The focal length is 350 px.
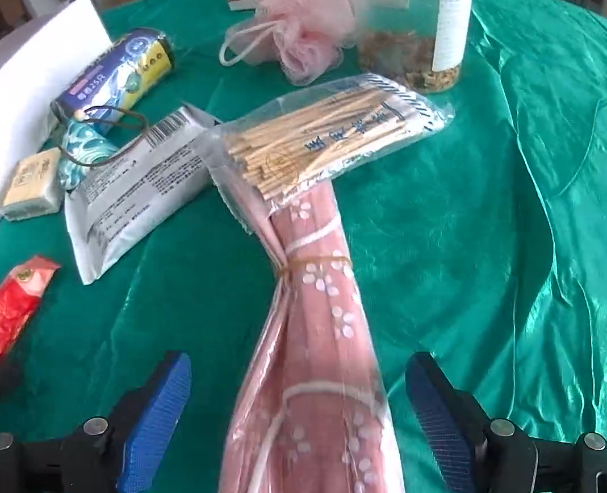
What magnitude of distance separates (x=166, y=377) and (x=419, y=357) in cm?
7.7

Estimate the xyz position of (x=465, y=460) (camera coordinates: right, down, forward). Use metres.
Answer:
(0.038, 0.049, 0.063)

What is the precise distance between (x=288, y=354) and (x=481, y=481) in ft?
0.238

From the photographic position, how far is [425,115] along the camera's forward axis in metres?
0.162

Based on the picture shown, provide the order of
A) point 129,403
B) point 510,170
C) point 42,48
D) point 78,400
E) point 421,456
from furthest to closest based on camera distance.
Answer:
point 42,48, point 510,170, point 78,400, point 421,456, point 129,403

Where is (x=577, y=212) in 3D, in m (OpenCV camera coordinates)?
(0.153, -0.021, 0.150)

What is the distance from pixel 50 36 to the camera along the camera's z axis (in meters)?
0.234

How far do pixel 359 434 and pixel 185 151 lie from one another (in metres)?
0.161

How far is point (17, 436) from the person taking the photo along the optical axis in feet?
0.413

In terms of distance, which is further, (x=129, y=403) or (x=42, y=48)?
(x=42, y=48)

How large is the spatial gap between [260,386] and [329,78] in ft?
0.666

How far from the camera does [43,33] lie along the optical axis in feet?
0.736

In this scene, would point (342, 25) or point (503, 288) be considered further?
point (342, 25)

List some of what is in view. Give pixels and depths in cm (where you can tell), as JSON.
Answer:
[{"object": "pink bath puff", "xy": [300, 23], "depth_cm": 19.6}, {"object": "clear jar", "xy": [413, 6]}]

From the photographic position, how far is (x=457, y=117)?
0.630 feet

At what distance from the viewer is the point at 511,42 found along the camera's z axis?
0.777 ft

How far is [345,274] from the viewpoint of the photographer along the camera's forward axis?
12.6 cm

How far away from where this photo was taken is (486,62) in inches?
8.65
